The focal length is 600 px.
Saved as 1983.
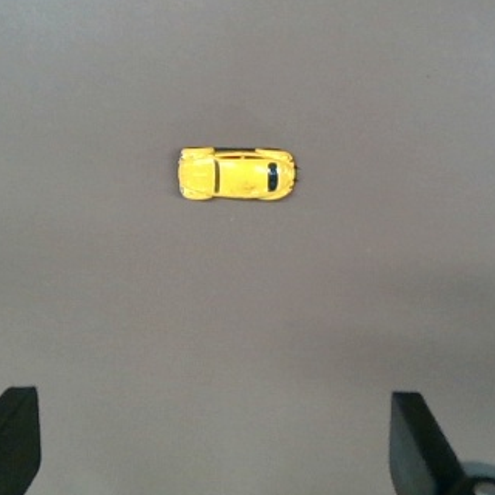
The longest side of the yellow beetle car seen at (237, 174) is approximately 4.2 in.
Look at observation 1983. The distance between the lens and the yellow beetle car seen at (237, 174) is 20.8 in.
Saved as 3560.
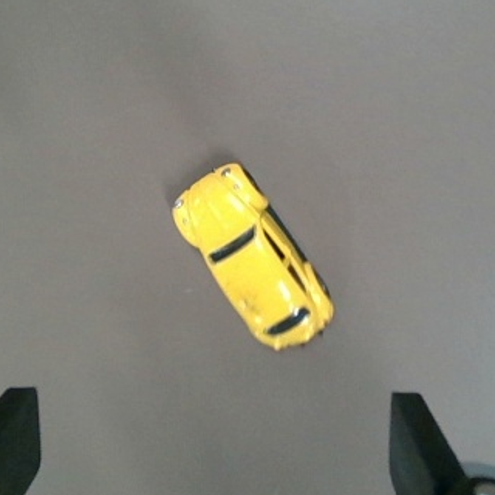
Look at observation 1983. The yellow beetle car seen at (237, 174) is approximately 1.8 in in width.
